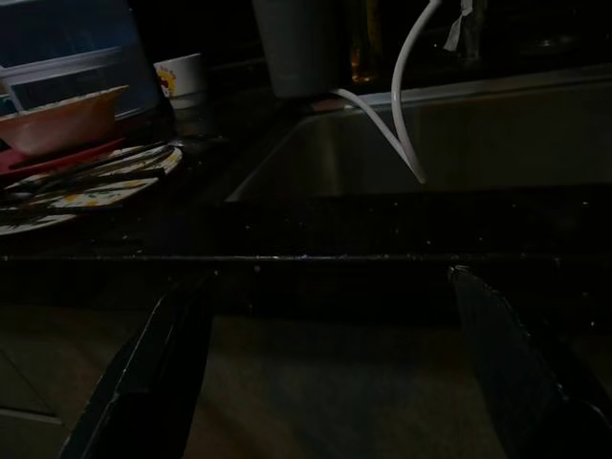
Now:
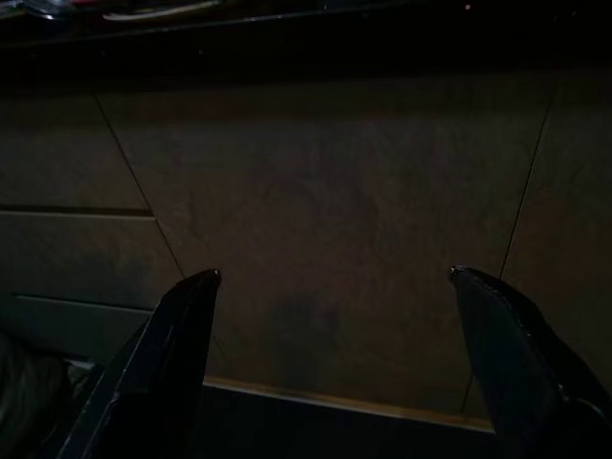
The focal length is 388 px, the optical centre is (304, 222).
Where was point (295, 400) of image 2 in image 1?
out of view
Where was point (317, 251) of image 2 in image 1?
out of view
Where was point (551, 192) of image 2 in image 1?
out of view
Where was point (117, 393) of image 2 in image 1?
on the gripper
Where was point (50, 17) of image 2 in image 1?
out of view
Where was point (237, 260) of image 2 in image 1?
out of view
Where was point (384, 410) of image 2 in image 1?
out of view
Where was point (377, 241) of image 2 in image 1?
out of view
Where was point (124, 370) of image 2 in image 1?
on the gripper
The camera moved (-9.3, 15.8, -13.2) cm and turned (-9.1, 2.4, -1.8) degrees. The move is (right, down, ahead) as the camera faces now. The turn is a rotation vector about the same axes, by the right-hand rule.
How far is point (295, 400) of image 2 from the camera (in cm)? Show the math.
Match in image 1: out of view, so can't triangulate
Depth ≈ 87.6 cm
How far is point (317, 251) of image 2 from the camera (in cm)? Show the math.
Match in image 1: out of view, so can't triangulate
Depth ≈ 53.6 cm
